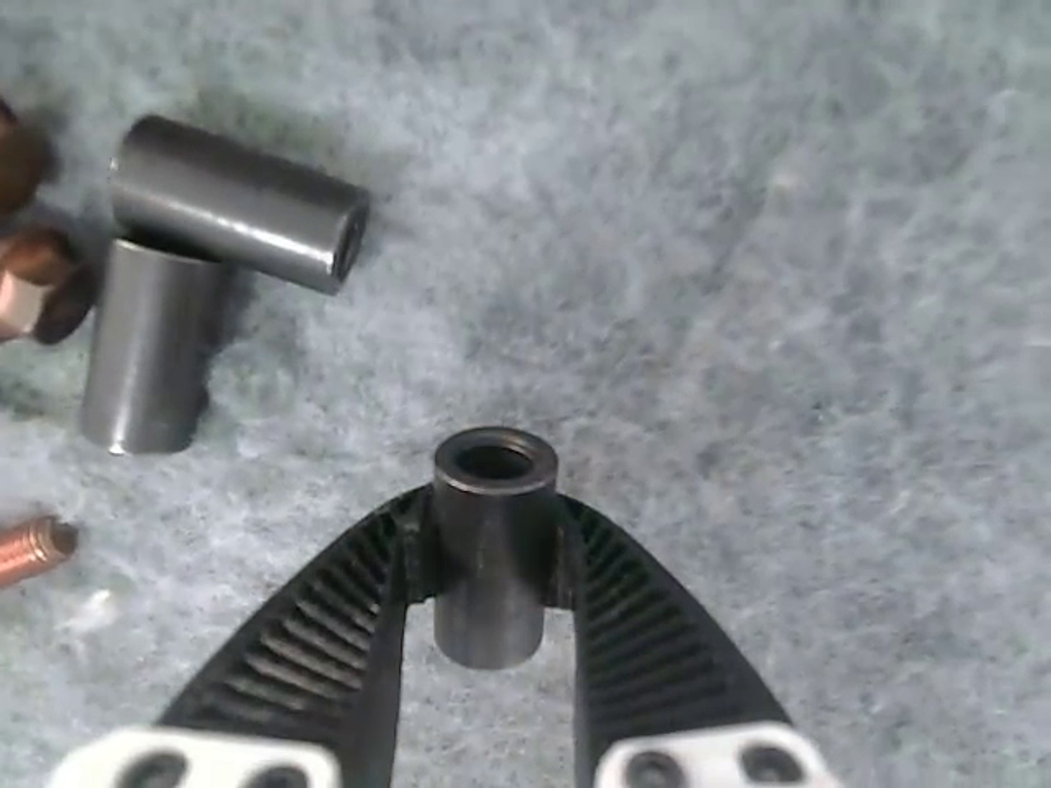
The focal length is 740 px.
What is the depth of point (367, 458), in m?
0.14
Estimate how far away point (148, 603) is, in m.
0.15
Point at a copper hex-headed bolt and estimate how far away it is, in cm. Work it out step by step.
Location: (45, 288)
Edges: (47, 229), (47, 343)
Size in the image = 343 − 229 = 114 px
True size ≈ 1.9 cm
Depth = focal length × true size ÷ size in the image = 740 × 1.9 ÷ 114 = 12.3 cm
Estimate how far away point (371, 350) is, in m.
0.13
